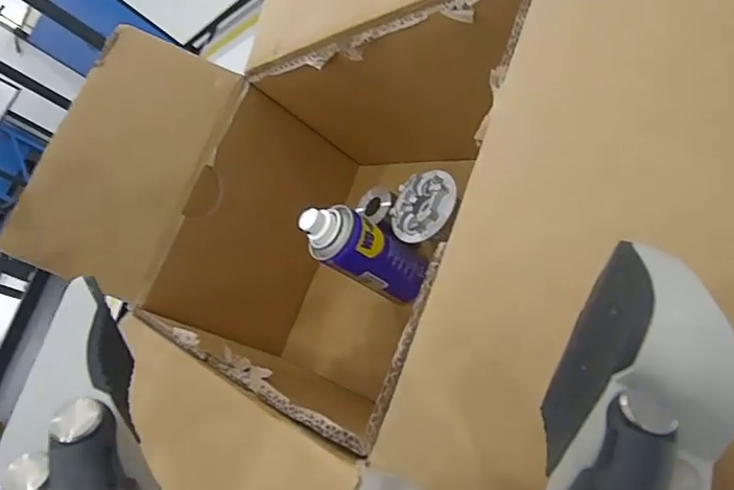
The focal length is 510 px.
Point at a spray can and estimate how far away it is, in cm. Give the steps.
Location: (341, 239)
Edges: (348, 275), (375, 224)
Size in pixels = sqrt((375 - 348)^2 + (275 - 224)^2) = 58 px
True size: about 4.1 cm
Depth = focal length * true size / size in pixels = 510 * 4.1 / 58 = 36.1 cm
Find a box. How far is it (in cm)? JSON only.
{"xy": [690, 90], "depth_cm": 16.0}
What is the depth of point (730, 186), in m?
0.142
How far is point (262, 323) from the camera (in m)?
0.487
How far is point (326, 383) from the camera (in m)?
0.402
